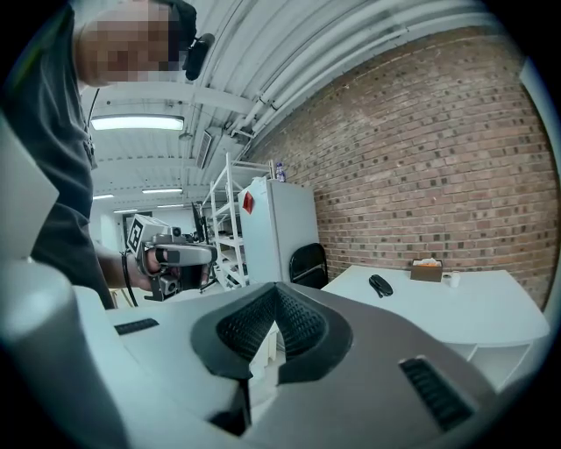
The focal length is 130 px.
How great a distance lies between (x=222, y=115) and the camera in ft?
5.294

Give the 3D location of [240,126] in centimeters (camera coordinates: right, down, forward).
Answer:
(-54.0, -128.5, 156.5)

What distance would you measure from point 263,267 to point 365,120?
1.423 m

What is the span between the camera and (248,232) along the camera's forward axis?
3.686ft

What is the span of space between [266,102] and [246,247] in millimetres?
1537

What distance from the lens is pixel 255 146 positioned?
6.844 ft

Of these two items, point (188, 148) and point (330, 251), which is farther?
point (188, 148)

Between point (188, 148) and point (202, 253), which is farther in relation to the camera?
point (188, 148)

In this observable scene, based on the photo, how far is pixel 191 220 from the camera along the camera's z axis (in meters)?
4.323

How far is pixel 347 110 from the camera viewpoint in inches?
34.29

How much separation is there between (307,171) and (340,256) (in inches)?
35.47

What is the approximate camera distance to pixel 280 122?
60.66 inches

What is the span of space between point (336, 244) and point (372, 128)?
1010 mm

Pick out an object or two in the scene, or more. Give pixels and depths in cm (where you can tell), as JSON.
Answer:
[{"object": "tissue box", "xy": [427, 270]}, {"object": "white cabinet", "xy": [275, 233], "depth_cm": 88.8}]

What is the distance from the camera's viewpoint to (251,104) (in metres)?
1.424

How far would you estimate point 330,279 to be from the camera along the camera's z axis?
119.8 centimetres

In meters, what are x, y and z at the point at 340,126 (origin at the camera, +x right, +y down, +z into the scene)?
(0.534, -0.815, 0.956)

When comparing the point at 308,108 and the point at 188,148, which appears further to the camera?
the point at 188,148
